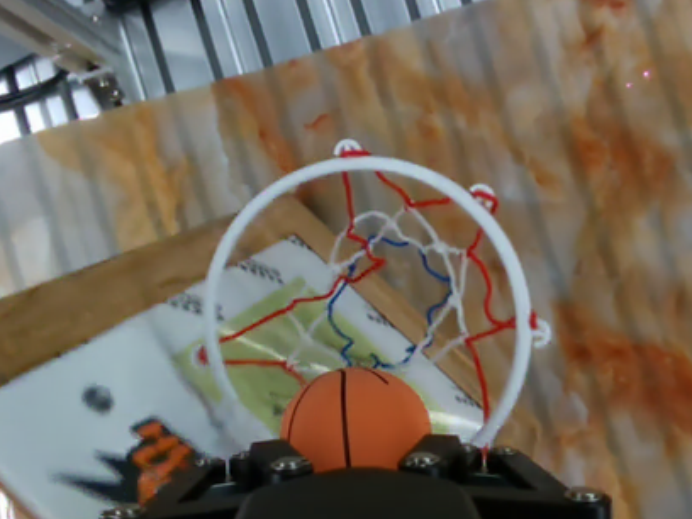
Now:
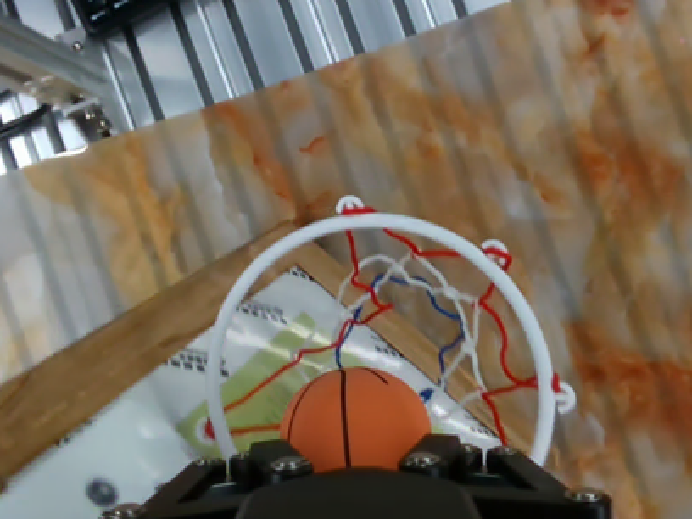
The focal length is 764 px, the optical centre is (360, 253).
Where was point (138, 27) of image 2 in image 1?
[154, 3]
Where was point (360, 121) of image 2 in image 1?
[363, 100]
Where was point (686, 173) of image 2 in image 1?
[676, 163]
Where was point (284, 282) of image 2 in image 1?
[282, 248]
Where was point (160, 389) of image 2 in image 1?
[157, 323]
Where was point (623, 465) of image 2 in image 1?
[604, 444]
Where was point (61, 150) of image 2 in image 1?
[74, 117]
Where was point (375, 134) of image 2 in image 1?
[377, 114]
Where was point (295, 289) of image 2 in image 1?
[293, 255]
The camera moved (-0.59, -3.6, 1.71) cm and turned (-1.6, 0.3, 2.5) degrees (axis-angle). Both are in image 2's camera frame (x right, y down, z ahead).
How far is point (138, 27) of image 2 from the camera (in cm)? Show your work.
In image 1: (154, 3)
Lens distortion: small
Without the rotation = (154, 3) rotated by (1.6, -0.3, -2.5) degrees = (136, -12)
Shift in y = -12 − 27 = -39 px
Pixels from centre = -12 − 253 = -265 px
Depth = (focal length × move down − pixels from centre × move ahead) ÷ shift = (764 × (-3.6) − (-265) × 1.71) ÷ (-39) = (-2750.4 − (-453.15)) ÷ (-39) = -2297.25 ÷ (-39) = 58.9 cm
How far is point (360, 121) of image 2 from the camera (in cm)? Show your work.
In image 1: (363, 100)
Lens distortion: small
Without the rotation = (363, 100) rotated by (1.6, -0.3, -2.5) degrees = (352, 78)
Shift in y = 78 − 121 = -43 px
Pixels from centre = 78 − 253 = -175 px
Depth = (focal length × move down − pixels from centre × move ahead) ÷ shift = (764 × (-3.6) − (-175) × 1.71) ÷ (-43) = (-2750.4 − (-299.25)) ÷ (-43) = -2451.15 ÷ (-43) = 57.0 cm
